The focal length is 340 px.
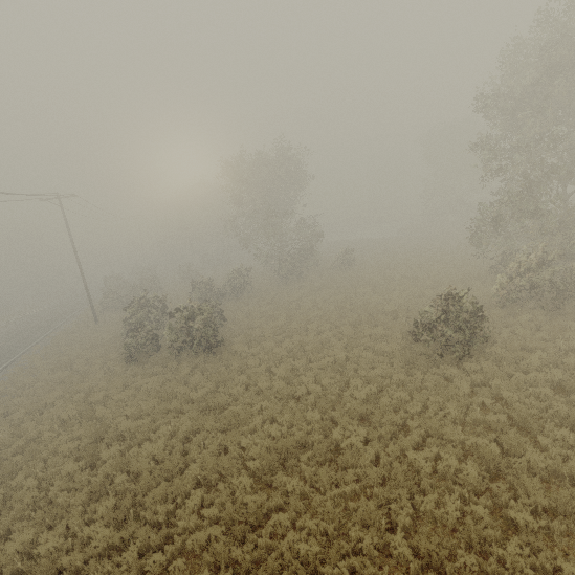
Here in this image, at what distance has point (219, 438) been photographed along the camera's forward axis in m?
11.3

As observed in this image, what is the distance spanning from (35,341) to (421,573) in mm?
34750

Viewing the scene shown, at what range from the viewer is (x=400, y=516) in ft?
23.5

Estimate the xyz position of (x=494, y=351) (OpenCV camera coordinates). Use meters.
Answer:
(8.50, 2.64, 13.56)

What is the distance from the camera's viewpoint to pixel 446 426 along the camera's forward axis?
9.51 m

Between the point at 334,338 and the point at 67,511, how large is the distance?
12206 millimetres

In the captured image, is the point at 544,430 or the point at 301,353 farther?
the point at 301,353

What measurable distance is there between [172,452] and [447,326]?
36.1 ft

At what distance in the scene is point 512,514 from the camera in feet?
21.6

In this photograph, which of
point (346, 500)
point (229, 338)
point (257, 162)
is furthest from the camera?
point (257, 162)

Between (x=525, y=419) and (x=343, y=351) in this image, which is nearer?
(x=525, y=419)

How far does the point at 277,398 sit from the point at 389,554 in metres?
6.85

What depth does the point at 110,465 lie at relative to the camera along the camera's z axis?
10.9 m

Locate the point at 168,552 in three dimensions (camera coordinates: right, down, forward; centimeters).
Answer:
(-273, 608, 761)

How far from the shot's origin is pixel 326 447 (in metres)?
9.73

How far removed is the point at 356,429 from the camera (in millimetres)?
9842

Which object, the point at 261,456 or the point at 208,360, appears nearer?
the point at 261,456

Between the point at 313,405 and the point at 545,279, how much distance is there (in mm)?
12166

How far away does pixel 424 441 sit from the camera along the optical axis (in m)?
9.71

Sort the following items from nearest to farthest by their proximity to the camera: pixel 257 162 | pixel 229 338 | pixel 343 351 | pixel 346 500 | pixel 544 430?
1. pixel 346 500
2. pixel 544 430
3. pixel 343 351
4. pixel 229 338
5. pixel 257 162

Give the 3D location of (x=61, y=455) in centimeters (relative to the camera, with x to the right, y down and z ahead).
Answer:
(-805, 599, 1196)

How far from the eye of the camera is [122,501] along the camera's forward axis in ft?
30.3
